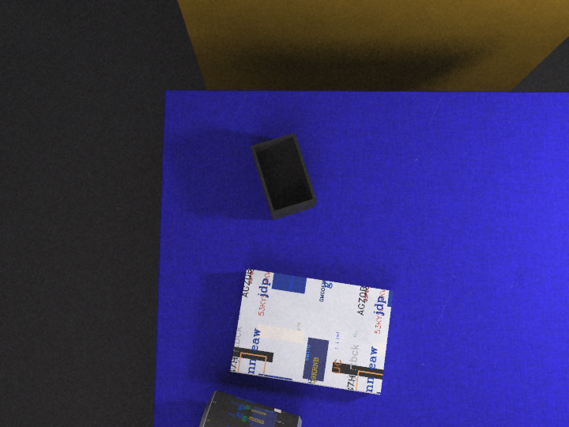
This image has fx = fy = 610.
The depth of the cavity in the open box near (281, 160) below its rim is 45 millimetres.
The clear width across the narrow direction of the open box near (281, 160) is 50 millimetres.
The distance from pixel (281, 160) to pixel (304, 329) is 218 millimetres.
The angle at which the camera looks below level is 81°.
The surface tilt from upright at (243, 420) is 57°.
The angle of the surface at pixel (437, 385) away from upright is 90°.
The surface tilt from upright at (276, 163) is 90°.
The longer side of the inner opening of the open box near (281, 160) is 82 millimetres.
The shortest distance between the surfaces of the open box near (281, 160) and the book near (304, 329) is 68 millimetres.
